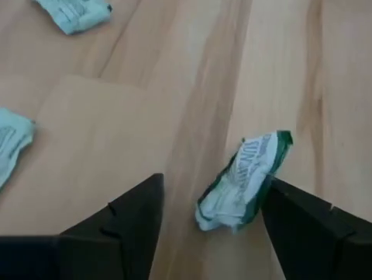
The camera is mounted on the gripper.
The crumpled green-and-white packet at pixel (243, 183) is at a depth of 3.6 in.
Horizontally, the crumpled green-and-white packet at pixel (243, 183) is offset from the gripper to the right.
